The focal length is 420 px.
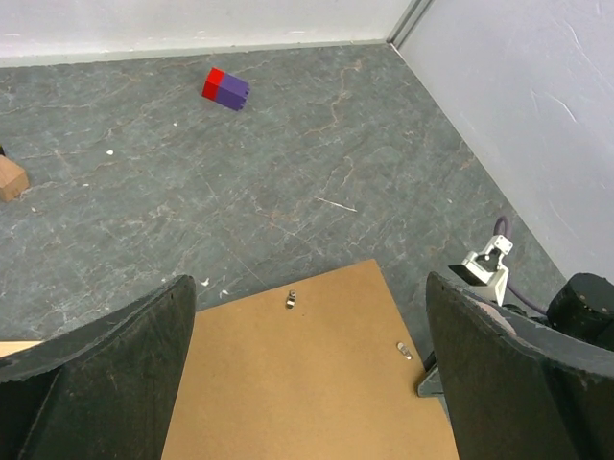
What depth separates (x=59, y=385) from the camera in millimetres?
70

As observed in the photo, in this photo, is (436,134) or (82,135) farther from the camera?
(436,134)

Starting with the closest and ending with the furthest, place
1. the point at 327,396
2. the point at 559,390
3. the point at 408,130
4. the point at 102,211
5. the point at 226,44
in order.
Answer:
1. the point at 559,390
2. the point at 327,396
3. the point at 102,211
4. the point at 226,44
5. the point at 408,130

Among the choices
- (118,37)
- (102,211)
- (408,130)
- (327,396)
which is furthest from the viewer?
(408,130)

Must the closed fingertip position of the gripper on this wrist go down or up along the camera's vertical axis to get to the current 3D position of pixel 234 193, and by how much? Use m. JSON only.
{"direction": "up", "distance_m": 0.068}

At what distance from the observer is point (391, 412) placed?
1.452 feet

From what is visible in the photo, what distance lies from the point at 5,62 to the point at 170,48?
8.43 inches

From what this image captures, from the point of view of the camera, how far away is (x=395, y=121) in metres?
0.77

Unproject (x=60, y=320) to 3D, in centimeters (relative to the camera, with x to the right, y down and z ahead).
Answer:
(-24.1, 8.9, 40.8)

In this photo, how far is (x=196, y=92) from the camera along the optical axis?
613mm

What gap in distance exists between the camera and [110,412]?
3.41 inches

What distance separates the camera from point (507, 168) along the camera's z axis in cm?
80.8

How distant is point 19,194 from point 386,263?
45.8 centimetres

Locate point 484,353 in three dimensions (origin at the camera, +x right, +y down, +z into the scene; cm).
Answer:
(4.2, 2.9, 9.6)

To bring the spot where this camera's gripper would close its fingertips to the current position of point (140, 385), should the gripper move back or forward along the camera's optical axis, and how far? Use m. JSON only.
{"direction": "back", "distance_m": 0.048}

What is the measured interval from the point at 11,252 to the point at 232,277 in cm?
22.5

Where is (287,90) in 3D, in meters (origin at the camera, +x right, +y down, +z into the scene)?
(-0.033, -0.232, 0.691)

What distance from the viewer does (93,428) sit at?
0.08m

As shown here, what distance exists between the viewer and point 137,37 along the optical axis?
60.0 cm

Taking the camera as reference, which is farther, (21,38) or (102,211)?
(21,38)

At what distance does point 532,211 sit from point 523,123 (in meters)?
0.17

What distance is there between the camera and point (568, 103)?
0.69m

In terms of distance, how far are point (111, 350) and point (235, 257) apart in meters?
0.43

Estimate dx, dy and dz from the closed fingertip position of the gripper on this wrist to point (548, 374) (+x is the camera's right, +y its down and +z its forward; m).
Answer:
(0.041, 0.006, -0.079)

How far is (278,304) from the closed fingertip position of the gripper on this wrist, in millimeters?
320

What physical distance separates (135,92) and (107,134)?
3.32 inches

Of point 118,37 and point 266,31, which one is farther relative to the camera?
point 266,31
